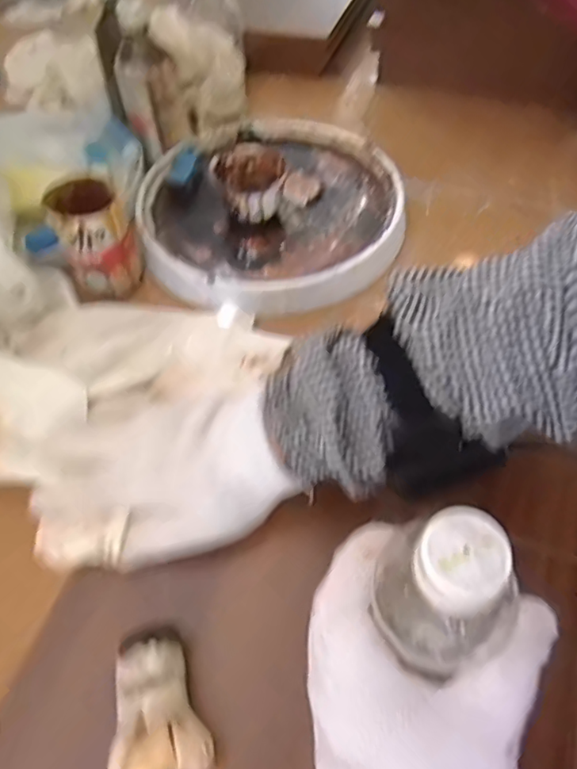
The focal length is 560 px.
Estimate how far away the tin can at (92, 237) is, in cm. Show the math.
Opposite edges: (70, 179), (124, 297)
Physical size ≈ 12.9 cm
Apparent size = √((124 − 70)² + (297 − 179)²) = 130 px
Distance from the camera = focal length × physical size / apparent size = 560 × 12.9 / 130 = 55.6 cm
